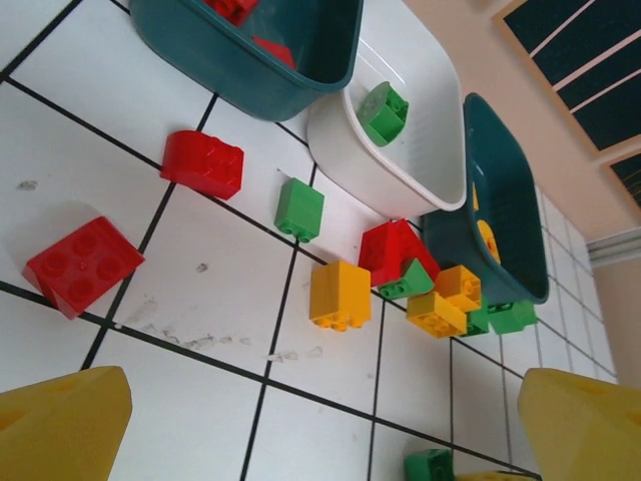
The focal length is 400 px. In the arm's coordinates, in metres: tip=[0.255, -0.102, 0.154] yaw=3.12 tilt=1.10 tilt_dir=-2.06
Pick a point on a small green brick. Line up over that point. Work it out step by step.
Small green brick: at (298, 214)
Going straight down, the gripper lands at: (125, 411)
Gap right in the picture ≈ 0.089 m
Gap up in the picture ≈ 0.137 m
Picture right, in the arm's axes = (cos(yaw), sin(yaw)) = (cos(3.12), sin(3.12)) = (-1.000, 0.022)
Picture up, in the arm's axes = (-sin(yaw), cos(yaw)) = (-0.022, -1.000)
Move = gap right × picture right + gap up × picture up = 0.089 × (-1.000, 0.022) + 0.137 × (-0.022, -1.000) = (-0.092, -0.135) m
Target = tip + move = (0.255, -0.102) + (-0.092, -0.135) = (0.163, -0.237) m
Length of the move = √((-0.092)² + (-0.135)²) = 0.163 m
Lined up already (within 0.02 m)? 0.163 ≥ 0.02, so no
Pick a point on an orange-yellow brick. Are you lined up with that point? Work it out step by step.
Orange-yellow brick: at (342, 298)
Going straight down, the gripper lands at: (125, 411)
Gap right in the picture ≈ 0.116 m
Gap up in the picture ≈ 0.076 m
Picture right, in the arm's axes = (cos(yaw), sin(yaw)) = (cos(3.12), sin(3.12)) = (-1.000, 0.022)
Picture up, in the arm's axes = (-sin(yaw), cos(yaw)) = (-0.022, -1.000)
Move = gap right × picture right + gap up × picture up = 0.116 × (-1.000, 0.022) + 0.076 × (-0.022, -1.000) = (-0.118, -0.073) m
Target = tip + move = (0.255, -0.102) + (-0.118, -0.073) = (0.137, -0.175) m
Length of the move = √((-0.118)² + (-0.073)²) = 0.139 m
Lined up (within 0.02 m)? 0.139 ≥ 0.02, so no
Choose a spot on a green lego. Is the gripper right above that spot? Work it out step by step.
Green lego: at (431, 465)
Going straight down, the gripper lands at: (125, 411)
Gap right in the picture ≈ 0.214 m
Gap up in the picture ≈ -0.030 m
Picture right, in the arm's axes = (cos(yaw), sin(yaw)) = (cos(3.12), sin(3.12)) = (-1.000, 0.022)
Picture up, in the arm's axes = (-sin(yaw), cos(yaw)) = (-0.022, -1.000)
Move = gap right × picture right + gap up × picture up = 0.214 × (-1.000, 0.022) + (-0.030) × (-0.022, -1.000) = (-0.213, 0.035) m
Target = tip + move = (0.255, -0.102) + (-0.213, 0.035) = (0.042, -0.067) m
Length of the move = √((-0.213)² + 0.035²) = 0.216 m
Lined up (within 0.02 m)? 0.216 ≥ 0.02, so no
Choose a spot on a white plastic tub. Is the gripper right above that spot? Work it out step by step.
White plastic tub: at (419, 160)
Going straight down, the gripper lands at: (125, 411)
Gap right in the picture ≈ 0.249 m
Gap up in the picture ≈ 0.263 m
Picture right, in the arm's axes = (cos(yaw), sin(yaw)) = (cos(3.12), sin(3.12)) = (-1.000, 0.022)
Picture up, in the arm's axes = (-sin(yaw), cos(yaw)) = (-0.022, -1.000)
Move = gap right × picture right + gap up × picture up = 0.249 × (-1.000, 0.022) + 0.263 × (-0.022, -1.000) = (-0.255, -0.258) m
Target = tip + move = (0.255, -0.102) + (-0.255, -0.258) = (0.000, -0.360) m
Length of the move = √((-0.255)² + (-0.258)²) = 0.363 m
Lined up (within 0.02 m)? 0.363 ≥ 0.02, so no
